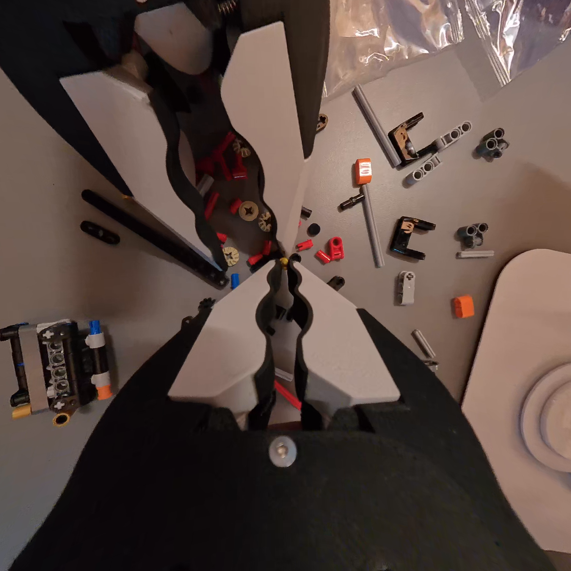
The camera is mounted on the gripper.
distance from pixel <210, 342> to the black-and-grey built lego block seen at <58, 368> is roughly 125 millimetres
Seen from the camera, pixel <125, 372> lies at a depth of 169 millimetres.
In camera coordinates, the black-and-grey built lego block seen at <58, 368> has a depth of 139 millimetres.
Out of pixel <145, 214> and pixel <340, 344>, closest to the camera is pixel <340, 344>.
